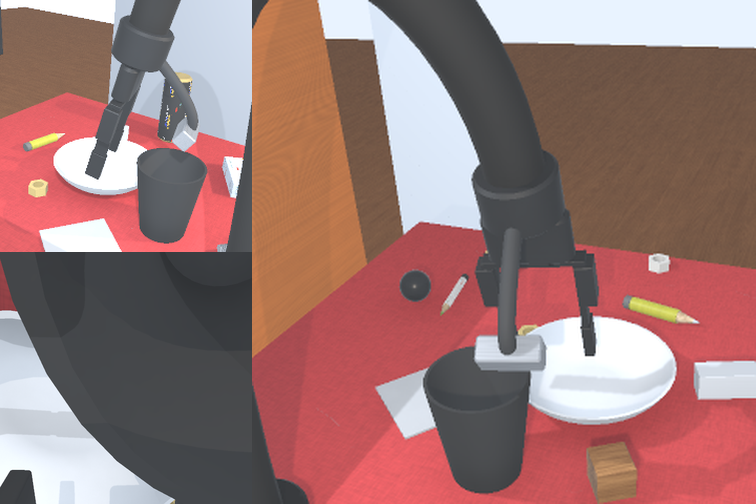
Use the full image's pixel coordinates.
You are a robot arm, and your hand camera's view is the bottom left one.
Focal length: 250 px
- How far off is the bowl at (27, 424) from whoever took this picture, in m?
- 0.170 m
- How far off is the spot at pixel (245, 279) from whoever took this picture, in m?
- 0.110 m
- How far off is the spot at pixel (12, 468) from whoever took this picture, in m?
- 0.184 m
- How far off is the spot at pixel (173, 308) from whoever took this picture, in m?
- 0.077 m
